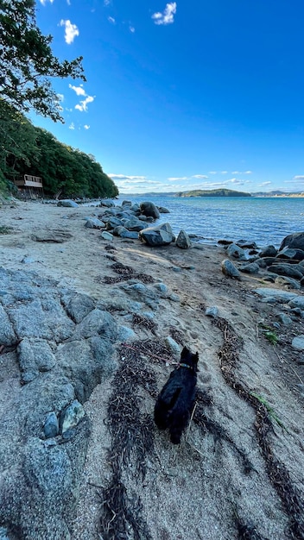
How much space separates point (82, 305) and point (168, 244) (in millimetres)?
7107

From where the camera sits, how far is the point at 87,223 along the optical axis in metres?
11.3

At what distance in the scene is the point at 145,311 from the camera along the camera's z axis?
335cm

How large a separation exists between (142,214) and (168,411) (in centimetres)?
2099

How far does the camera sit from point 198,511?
132 centimetres

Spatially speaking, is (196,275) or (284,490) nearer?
(284,490)

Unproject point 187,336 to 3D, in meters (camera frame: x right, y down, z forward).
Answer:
(0.50, 0.93, 3.04)

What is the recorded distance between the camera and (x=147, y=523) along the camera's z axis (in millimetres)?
1205

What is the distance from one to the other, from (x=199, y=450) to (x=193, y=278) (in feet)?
14.8

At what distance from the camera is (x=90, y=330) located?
247 cm

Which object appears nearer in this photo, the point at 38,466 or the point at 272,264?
the point at 38,466

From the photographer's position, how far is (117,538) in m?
1.10

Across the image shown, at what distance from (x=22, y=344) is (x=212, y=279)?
4.88 m

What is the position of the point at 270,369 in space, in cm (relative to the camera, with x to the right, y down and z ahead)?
(151, 127, 279)

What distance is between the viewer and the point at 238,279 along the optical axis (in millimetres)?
6246

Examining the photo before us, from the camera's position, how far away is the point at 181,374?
197 centimetres

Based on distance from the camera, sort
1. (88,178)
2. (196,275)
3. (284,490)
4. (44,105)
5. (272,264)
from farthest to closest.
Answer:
(88,178) > (44,105) > (272,264) > (196,275) > (284,490)

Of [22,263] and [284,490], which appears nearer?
[284,490]

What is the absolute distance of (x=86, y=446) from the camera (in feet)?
4.75

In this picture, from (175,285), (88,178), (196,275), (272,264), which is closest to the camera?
(175,285)

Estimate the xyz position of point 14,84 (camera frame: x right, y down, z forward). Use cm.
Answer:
(-697, -942, 1106)

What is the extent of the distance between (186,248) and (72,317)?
7.25 m

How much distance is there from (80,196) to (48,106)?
33.8m
